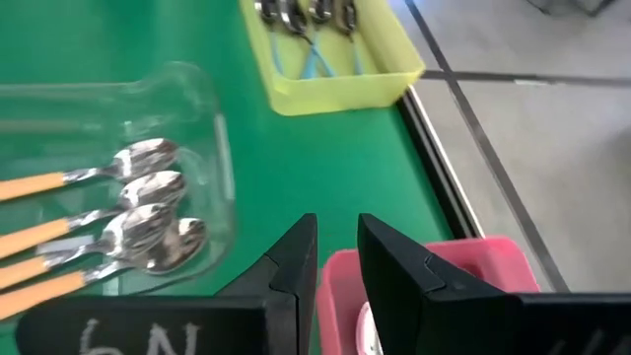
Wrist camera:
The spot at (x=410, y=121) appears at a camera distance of 0.414 m.
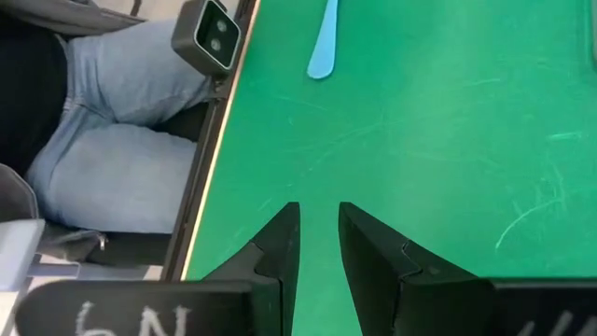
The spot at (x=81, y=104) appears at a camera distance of 0.541 m.
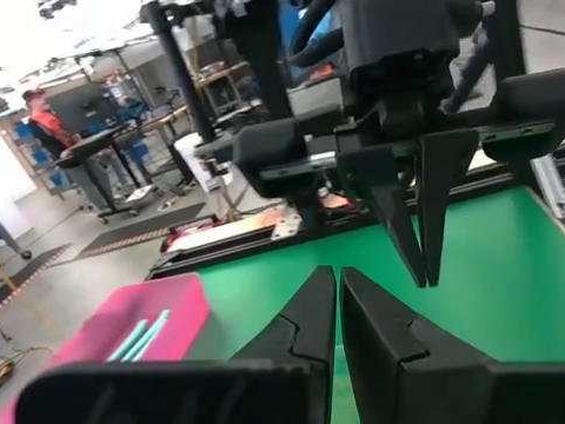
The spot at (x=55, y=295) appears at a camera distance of 3.268 m.
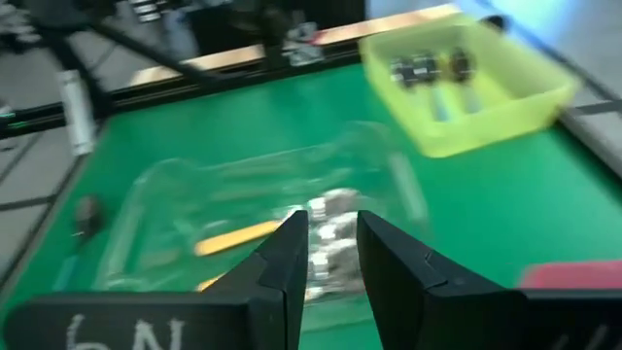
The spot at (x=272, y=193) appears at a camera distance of 0.413 m.
